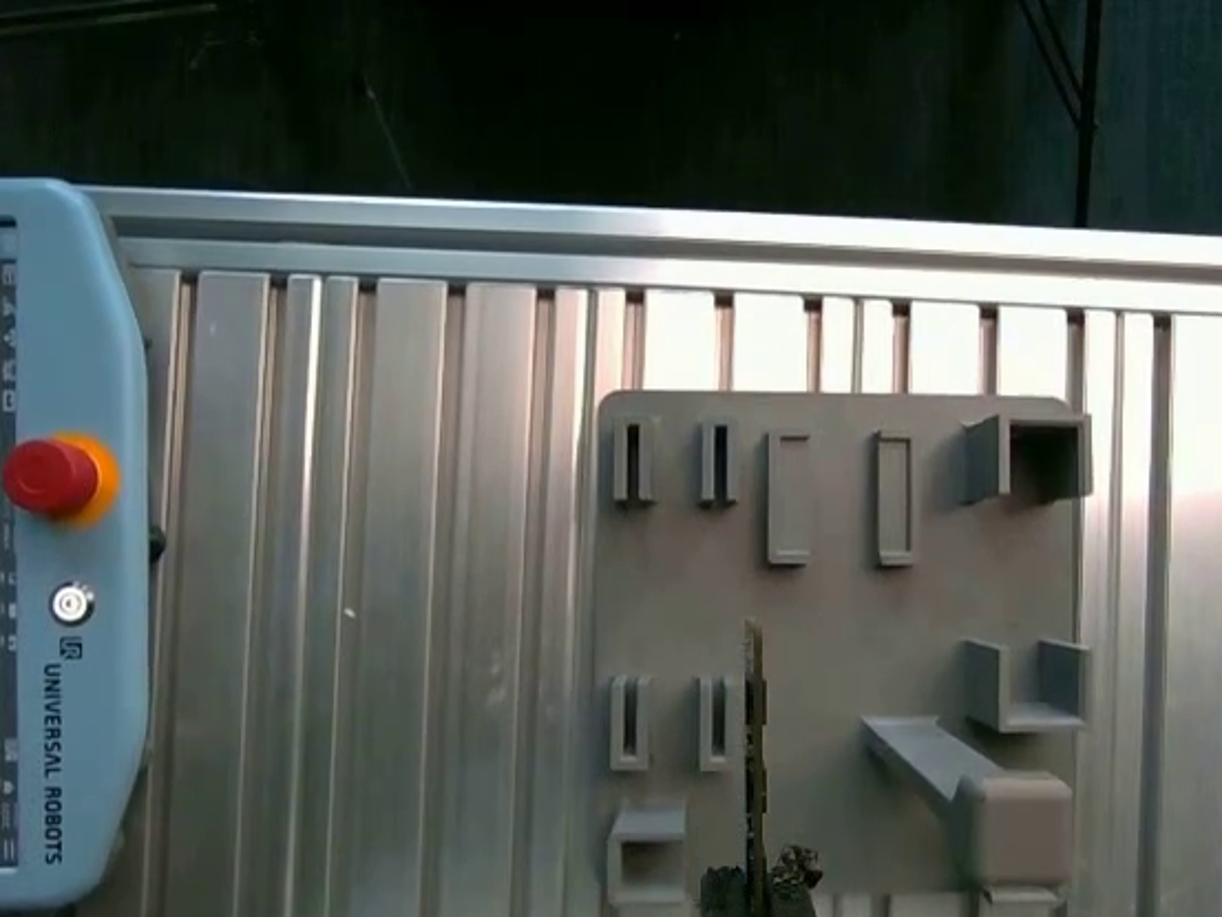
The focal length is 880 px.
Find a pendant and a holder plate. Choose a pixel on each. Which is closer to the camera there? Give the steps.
Pendant: at (71, 551), depth: about 34.3 cm
Holder plate: at (878, 641), depth: about 37.8 cm
Compare the depths: 34.3 < 37.8
Closer: pendant
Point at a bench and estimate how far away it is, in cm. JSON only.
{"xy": [390, 551], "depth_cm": 38.2}
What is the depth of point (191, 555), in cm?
38.0
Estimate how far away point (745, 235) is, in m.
0.39
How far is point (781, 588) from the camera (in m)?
0.38
